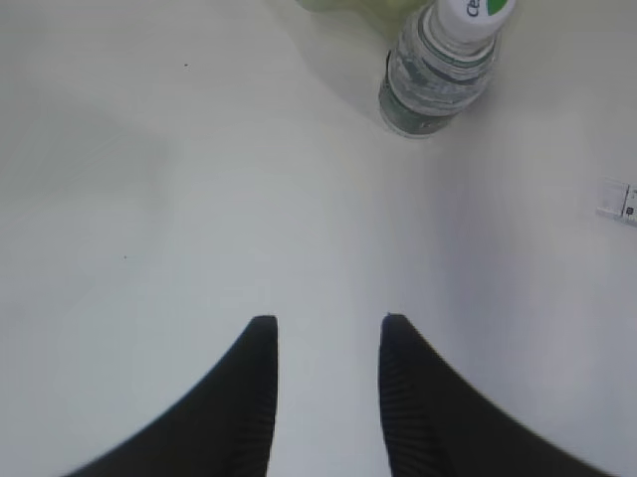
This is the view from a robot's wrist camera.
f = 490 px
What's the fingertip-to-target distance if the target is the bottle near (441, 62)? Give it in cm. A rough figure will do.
19 centimetres from the fingertips.
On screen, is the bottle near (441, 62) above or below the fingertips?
The bottle near (441, 62) appears above the fingertips in the frame.
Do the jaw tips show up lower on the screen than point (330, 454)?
No.
